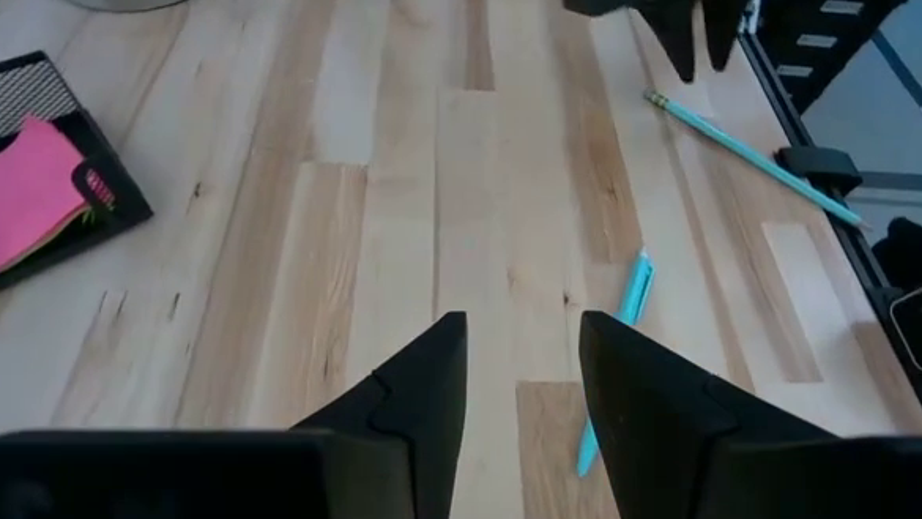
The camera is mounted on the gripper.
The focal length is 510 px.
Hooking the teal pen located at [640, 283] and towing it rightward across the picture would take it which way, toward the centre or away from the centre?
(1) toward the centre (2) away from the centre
2
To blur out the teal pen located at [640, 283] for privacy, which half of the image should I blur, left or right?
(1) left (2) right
2
